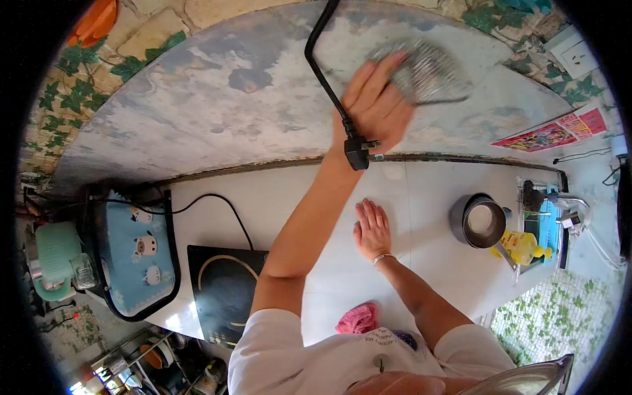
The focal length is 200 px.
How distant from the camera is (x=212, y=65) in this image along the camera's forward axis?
121 millimetres

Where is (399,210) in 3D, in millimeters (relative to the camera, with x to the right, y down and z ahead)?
(211, 0, 542)

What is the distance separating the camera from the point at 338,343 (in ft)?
0.832

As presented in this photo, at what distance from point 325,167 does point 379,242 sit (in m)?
0.315

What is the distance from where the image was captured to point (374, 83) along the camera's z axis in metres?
0.158

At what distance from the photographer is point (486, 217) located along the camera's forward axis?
1.490 ft

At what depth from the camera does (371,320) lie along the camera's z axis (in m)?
0.521

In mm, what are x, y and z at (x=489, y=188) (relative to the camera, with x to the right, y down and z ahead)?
(563, -75, 521)

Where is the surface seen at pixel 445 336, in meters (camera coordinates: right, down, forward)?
(0.172, 0.179, 0.208)

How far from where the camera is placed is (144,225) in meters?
0.443

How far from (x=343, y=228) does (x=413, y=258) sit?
0.854ft

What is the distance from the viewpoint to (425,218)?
21.62 inches

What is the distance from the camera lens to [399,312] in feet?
1.835

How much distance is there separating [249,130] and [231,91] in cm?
11.9

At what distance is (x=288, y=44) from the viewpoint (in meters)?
0.119
